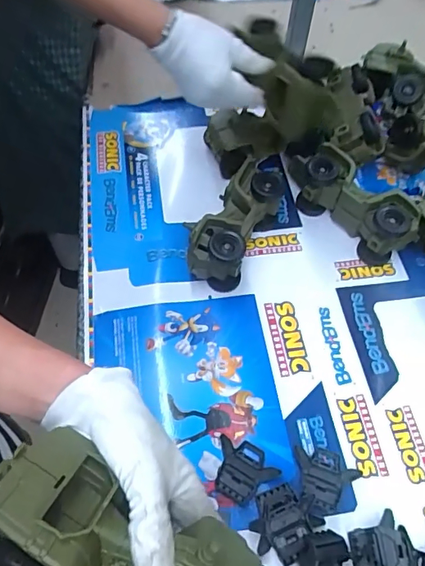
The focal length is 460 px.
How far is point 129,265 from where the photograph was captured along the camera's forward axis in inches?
24.22

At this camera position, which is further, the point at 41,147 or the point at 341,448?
the point at 41,147

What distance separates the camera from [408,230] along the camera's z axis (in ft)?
1.878

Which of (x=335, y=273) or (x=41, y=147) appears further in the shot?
(x=41, y=147)

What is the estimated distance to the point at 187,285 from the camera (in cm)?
59.9

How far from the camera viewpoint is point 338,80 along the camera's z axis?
713 millimetres

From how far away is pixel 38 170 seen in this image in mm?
947

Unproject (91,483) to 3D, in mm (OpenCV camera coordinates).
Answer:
(-82, 136, 318)

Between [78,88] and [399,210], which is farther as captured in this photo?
[78,88]

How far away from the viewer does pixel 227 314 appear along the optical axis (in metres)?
0.586

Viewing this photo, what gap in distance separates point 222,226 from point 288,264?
4.80 inches

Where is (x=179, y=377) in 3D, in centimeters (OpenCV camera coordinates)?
(-3.8, 10.8, 53.8)

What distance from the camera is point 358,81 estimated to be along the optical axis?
0.715 metres

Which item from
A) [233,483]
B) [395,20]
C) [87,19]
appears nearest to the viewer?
[233,483]

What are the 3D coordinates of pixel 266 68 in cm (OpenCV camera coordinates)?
(6.5, -25.8, 55.0)

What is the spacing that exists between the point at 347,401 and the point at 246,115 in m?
0.407

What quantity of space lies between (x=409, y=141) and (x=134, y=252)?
425 millimetres

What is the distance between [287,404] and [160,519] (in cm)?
27.6

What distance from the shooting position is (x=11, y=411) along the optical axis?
1.100ft

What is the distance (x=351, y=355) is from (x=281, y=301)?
107 mm

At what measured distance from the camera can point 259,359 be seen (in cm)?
55.7

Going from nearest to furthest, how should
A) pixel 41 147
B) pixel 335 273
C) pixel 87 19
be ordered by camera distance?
pixel 335 273
pixel 87 19
pixel 41 147

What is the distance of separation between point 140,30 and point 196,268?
28.1 cm
